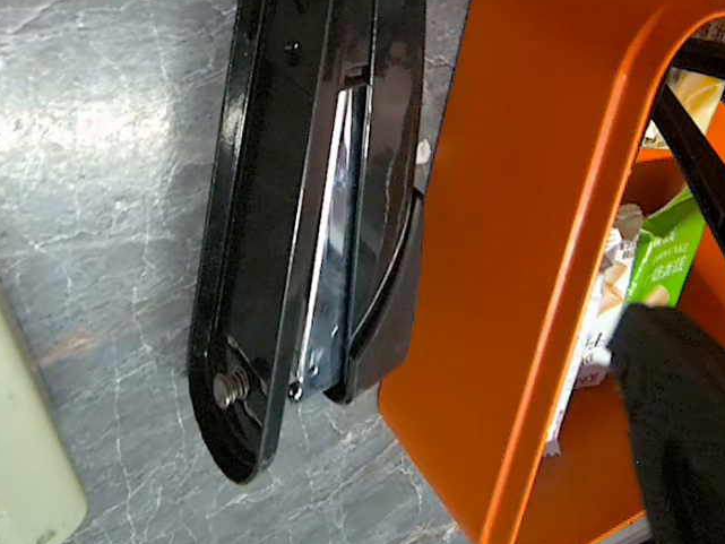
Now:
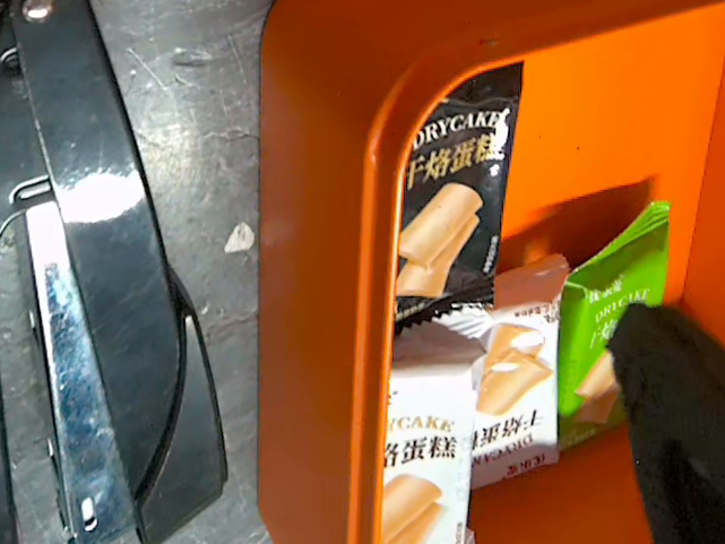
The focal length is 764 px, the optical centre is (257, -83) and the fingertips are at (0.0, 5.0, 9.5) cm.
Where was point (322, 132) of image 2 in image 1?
[555, 60]
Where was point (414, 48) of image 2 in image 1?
out of view
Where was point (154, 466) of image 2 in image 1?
[367, 329]
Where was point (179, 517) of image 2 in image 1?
[374, 376]
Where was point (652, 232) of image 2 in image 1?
[690, 203]
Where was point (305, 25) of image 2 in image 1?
out of view
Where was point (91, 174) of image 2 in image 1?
[395, 67]
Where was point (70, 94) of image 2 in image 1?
out of view
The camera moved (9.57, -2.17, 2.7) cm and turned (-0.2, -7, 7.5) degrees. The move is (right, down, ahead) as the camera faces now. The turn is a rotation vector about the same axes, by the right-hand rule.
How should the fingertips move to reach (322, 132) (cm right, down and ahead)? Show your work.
Match in image 1: (555, 60)
Lens distortion: small
With the camera's turn undone = (555, 60) rotated by (0.2, 7, -7.5) degrees = (685, 17)
Shift in x = 685 − 322 = 363 px
Pixels from centre = 685 − 257 = 428 px
Depth = (focal length × move right − pixels from centre × move ahead) ÷ shift = (764 × 9.57 − 428 × 2.7) ÷ 363 = (7311.48 − 1155.6) ÷ 363 = 6155.88 ÷ 363 = 17.0 cm
Right of the camera ≈ 1.5 cm
Down from the camera ≈ 4.5 cm
From the fingertips = (right, down, depth) − fingertips = (1.5, 4.5, 17.0) − (0.0, 5.0, 9.5) = (1.5, -0.5, 7.5) cm
If I closed now, would that point be between the fingertips? no
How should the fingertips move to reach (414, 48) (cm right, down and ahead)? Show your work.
Match in image 1: out of view, so can't triangulate
Estimated depth ≈ 15.5 cm
Right of the camera ≈ 3.2 cm
Down from the camera ≈ 2.5 cm
From the fingertips = (right, down, depth) − fingertips = (3.2, 2.5, 15.5) − (0.0, 5.0, 9.5) = (3.2, -2.5, 6.0) cm
If I closed now, would that point be between the fingertips? no
